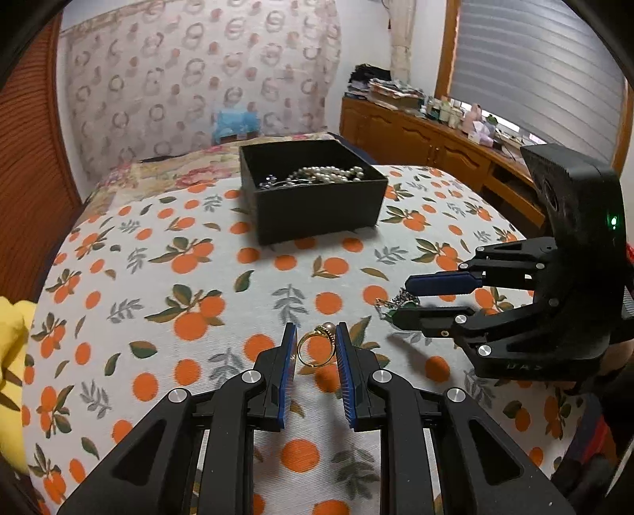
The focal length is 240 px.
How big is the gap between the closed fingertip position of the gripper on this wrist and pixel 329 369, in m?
0.035

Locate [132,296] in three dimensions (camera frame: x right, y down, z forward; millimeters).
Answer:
(-160, 23, 166)

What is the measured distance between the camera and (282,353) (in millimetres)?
96

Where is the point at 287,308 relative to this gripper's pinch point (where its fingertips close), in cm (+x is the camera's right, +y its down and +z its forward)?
(-2.1, -0.7, 4.7)

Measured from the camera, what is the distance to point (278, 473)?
0.098 metres

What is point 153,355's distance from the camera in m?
0.136

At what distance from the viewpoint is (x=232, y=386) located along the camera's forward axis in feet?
0.240

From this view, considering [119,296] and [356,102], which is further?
[356,102]

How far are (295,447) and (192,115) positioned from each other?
2126 millimetres

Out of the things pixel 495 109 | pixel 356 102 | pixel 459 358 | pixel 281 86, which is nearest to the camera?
pixel 459 358

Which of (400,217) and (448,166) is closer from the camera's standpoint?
(400,217)

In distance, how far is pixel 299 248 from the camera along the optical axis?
8.79 inches

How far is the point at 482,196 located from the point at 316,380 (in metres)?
1.434

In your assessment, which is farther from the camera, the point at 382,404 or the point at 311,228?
the point at 311,228

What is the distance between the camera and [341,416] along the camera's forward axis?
0.126 m

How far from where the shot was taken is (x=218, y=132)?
162.2cm

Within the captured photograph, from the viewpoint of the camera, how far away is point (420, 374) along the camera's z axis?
0.147 metres

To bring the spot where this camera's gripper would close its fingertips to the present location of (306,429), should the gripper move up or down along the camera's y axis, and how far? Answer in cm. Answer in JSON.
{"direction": "down", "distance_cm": 5.7}

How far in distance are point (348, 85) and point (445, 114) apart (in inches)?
38.13

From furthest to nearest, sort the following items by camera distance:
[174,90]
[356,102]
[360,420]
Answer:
1. [356,102]
2. [174,90]
3. [360,420]

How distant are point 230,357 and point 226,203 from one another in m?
0.190

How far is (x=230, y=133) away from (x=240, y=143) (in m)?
0.585

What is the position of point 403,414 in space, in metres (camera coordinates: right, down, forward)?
(0.026, 0.043, 0.061)

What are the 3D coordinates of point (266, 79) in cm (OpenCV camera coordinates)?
(-41.2, -155.0, 150.4)

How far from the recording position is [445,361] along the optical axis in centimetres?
15.4

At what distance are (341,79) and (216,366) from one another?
2.422 meters

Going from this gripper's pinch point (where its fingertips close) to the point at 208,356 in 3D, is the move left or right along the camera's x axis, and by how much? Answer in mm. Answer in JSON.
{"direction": "left", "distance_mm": 72}
